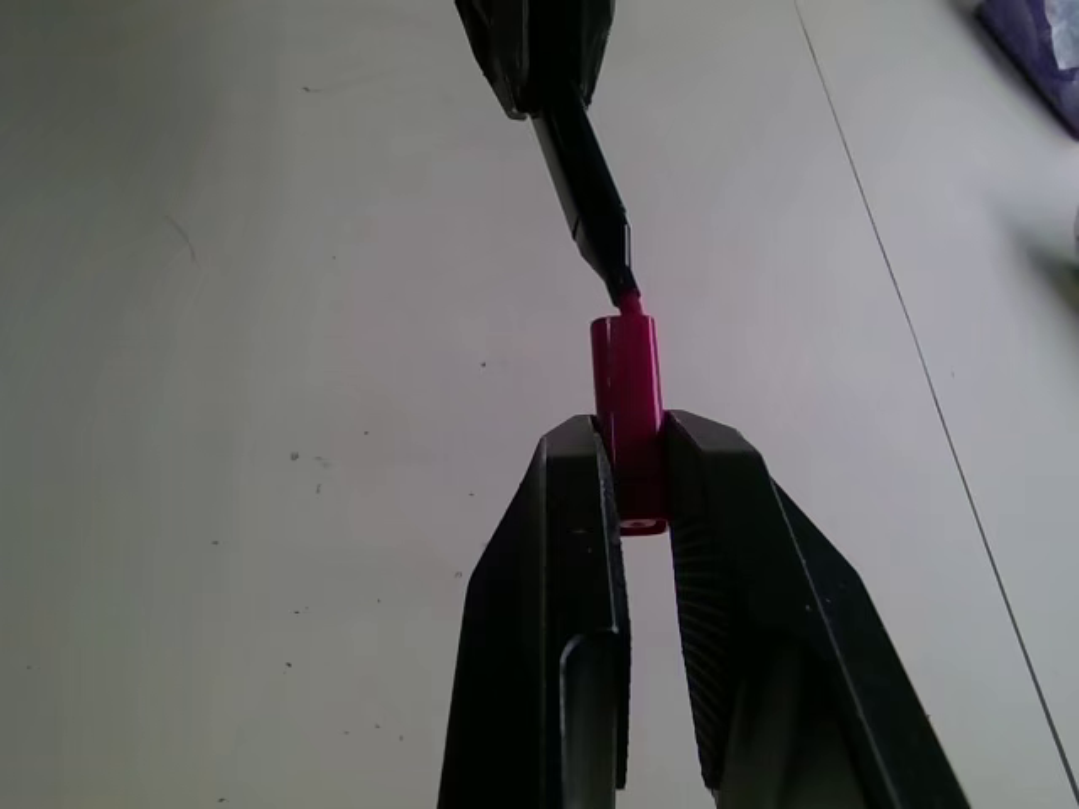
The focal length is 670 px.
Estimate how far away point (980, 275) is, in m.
0.34
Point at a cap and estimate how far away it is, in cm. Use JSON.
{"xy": [626, 380], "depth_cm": 10.0}
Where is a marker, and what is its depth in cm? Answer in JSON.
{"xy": [580, 167], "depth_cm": 11.1}
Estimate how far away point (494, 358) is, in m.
0.20
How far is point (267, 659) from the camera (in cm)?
14.3
